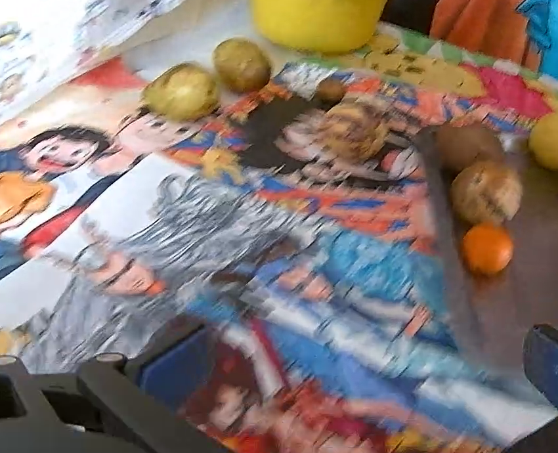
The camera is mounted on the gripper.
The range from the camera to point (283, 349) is 9.0 inches.
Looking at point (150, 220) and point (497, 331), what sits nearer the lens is point (497, 331).
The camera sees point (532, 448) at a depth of 2.3 inches.
